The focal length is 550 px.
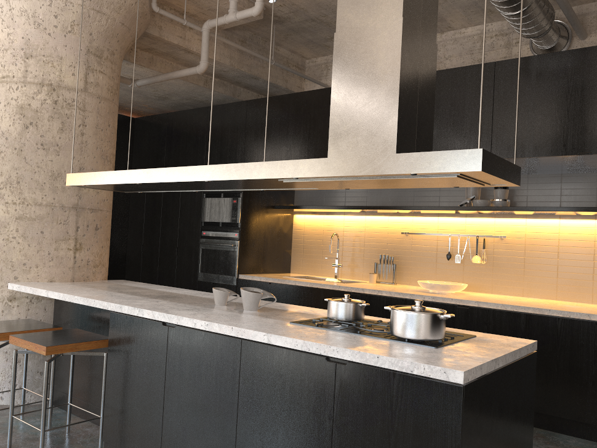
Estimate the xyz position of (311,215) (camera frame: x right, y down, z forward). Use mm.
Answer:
(171, -111, 7075)

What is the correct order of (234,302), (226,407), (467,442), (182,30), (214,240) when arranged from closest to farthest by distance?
(467,442), (226,407), (234,302), (182,30), (214,240)

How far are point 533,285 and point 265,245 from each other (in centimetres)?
310

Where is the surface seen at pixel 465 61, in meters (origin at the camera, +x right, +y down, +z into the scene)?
(1.82, -1.77, 5.95)

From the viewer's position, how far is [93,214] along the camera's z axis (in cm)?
456

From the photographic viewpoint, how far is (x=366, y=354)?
2.20m

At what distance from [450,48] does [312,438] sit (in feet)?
16.3

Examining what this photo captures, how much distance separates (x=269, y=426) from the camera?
97.6 inches

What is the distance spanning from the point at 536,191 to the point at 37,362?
15.6ft

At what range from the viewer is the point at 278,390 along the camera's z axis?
2458 millimetres

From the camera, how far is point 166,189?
12.9ft

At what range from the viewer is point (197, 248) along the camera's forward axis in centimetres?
688

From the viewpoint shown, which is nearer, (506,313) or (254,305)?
(254,305)

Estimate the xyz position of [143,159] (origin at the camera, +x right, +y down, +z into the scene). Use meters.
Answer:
(-2.18, -0.91, 7.66)

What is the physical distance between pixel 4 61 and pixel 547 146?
4379mm

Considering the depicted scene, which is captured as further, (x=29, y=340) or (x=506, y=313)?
(x=506, y=313)

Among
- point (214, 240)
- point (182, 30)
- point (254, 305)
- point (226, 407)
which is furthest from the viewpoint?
point (214, 240)

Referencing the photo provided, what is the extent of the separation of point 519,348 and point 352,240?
421 centimetres

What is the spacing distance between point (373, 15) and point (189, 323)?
5.86ft

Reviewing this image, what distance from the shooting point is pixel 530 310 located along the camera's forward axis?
445 cm

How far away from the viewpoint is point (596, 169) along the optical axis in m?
4.95

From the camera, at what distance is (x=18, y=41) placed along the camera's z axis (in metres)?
4.27

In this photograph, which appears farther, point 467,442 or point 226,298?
point 226,298
